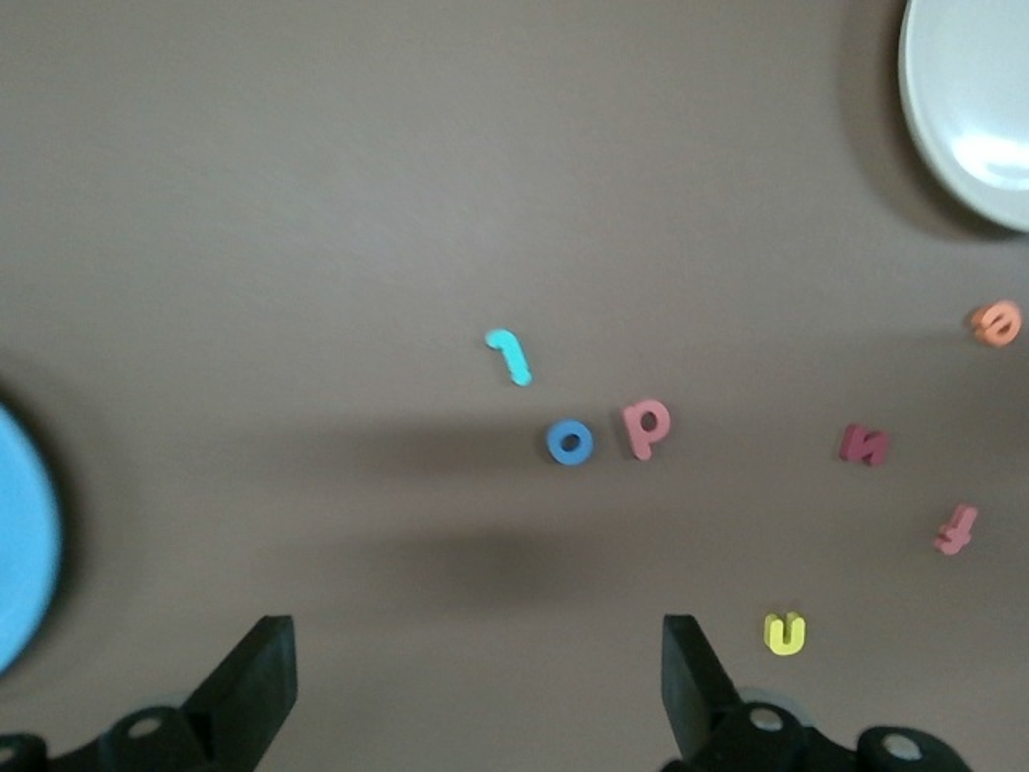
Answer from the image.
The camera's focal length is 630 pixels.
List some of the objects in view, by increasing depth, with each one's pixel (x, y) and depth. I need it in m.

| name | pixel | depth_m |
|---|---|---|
| blue plate | [29, 512] | 0.304 |
| blue letter o | [565, 430] | 0.348 |
| white plate | [963, 65] | 0.352 |
| pink letter p | [640, 438] | 0.354 |
| red letter n | [859, 443] | 0.371 |
| orange plastic letter | [996, 325] | 0.378 |
| yellow letter u | [787, 637] | 0.386 |

